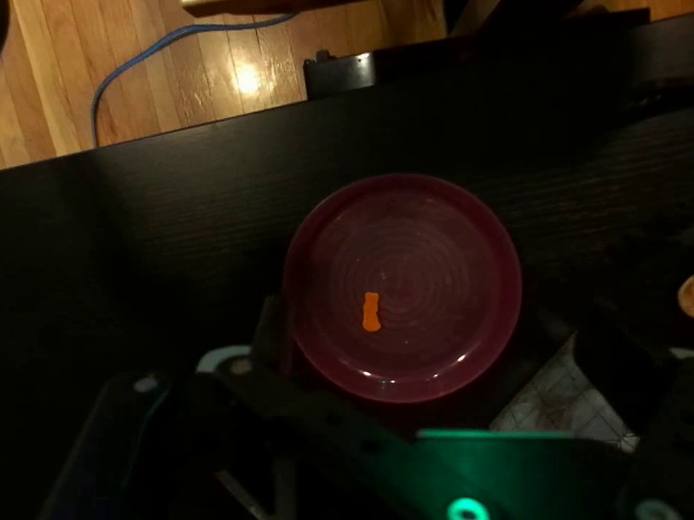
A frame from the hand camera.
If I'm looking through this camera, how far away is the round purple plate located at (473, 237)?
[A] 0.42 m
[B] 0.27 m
A

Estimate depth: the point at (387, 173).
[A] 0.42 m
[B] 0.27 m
A

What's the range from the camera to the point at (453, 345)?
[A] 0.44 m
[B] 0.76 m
A

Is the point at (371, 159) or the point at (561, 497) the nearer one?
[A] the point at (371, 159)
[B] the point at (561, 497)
B

